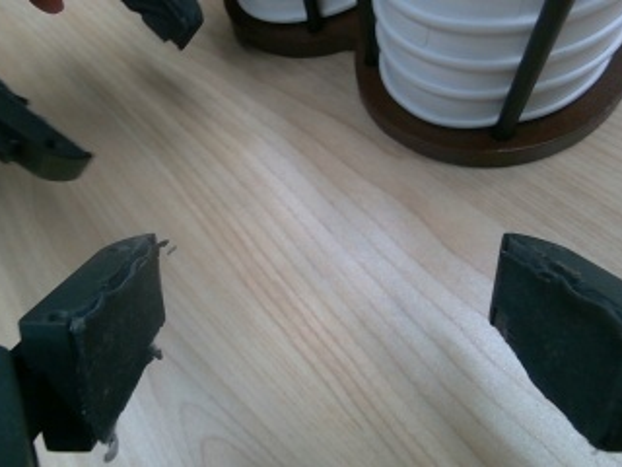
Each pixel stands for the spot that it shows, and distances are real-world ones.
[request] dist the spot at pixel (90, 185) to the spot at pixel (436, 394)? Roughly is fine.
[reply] Roughly 19cm in a straight line.
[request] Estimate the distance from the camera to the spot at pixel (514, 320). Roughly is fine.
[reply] It's roughly 9cm from the lens.
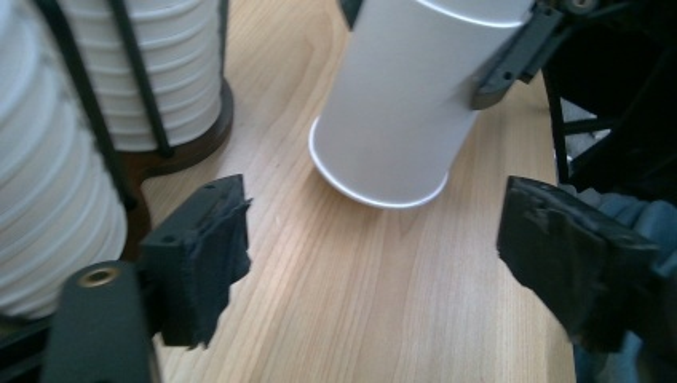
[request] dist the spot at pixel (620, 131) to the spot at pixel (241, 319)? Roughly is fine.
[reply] Roughly 47cm in a straight line.
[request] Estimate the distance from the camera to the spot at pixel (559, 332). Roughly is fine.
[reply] It's roughly 22cm from the lens.
